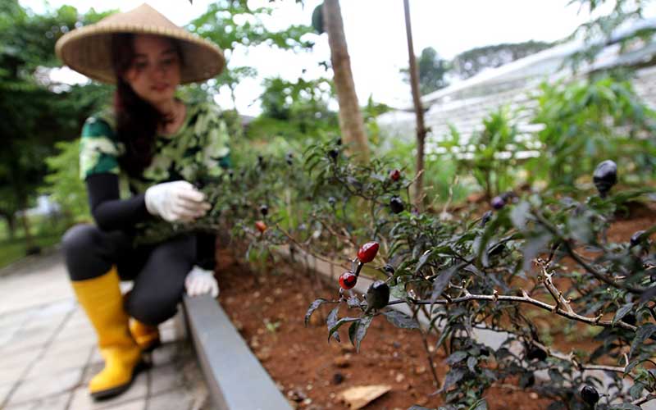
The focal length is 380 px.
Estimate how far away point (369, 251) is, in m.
0.51
